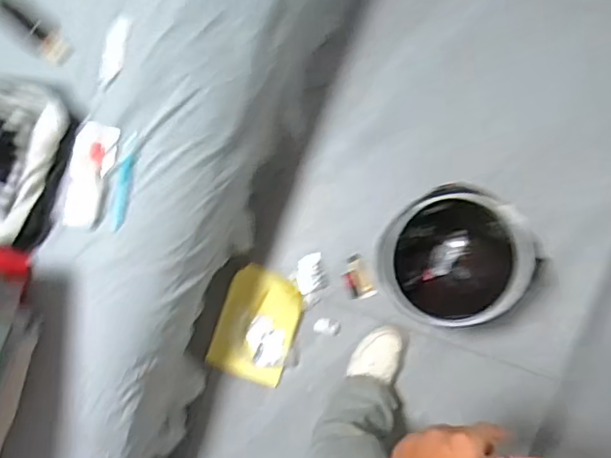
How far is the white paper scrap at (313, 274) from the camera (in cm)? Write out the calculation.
Opposite edges: (305, 255), (315, 293)
True size ≈ 9.4 cm
Apparent size = sqrt((315 - 305)^2 + (293 - 255)^2) = 39 px
Focal length ≈ 520 px
Distance = focal length * true size / apparent size = 520 * 9.4 / 39 = 125.3 cm
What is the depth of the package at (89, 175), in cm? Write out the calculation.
Opposite edges: (102, 124), (72, 227)
True size ≈ 17.0 cm
Apparent size = sqrt((102 - 72)^2 + (227 - 124)^2) = 107 px
Distance = focal length * true size / apparent size = 520 * 17.0 / 107 = 82.6 cm
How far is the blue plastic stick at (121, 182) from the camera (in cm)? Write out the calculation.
Opposite edges: (131, 135), (114, 231)
True size ≈ 15.5 cm
Apparent size = sqrt((131 - 114)^2 + (231 - 135)^2) = 97 px
Distance = focal length * true size / apparent size = 520 * 15.5 / 97 = 83.1 cm
